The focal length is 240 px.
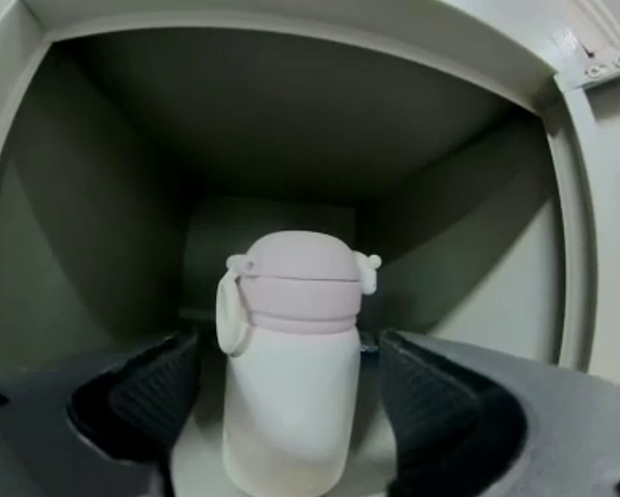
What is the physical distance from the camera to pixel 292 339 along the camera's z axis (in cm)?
9.9

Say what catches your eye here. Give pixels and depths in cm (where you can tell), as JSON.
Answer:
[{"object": "cup", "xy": [287, 372], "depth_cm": 9.8}, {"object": "table", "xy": [201, 494]}]

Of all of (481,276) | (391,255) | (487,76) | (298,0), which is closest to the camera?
(298,0)

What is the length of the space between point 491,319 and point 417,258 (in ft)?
0.37

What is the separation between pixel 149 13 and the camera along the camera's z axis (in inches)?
1.94

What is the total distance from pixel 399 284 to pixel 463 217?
0.13 meters

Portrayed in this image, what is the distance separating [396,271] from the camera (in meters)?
0.32

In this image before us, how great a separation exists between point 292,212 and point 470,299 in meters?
0.28

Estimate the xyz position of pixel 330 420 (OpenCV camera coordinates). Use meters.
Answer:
(0.011, 0.081, 0.104)

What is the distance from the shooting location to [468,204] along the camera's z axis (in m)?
0.20

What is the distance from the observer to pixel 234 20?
0.06 metres

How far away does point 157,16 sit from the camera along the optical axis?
0.168 ft

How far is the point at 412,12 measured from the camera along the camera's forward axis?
0.190 feet

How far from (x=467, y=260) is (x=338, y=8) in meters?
0.21

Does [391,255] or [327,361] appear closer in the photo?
[327,361]

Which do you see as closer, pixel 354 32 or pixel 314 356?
pixel 354 32

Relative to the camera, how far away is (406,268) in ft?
0.96

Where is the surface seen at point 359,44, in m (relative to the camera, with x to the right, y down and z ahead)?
(0.020, -0.074, 0.069)
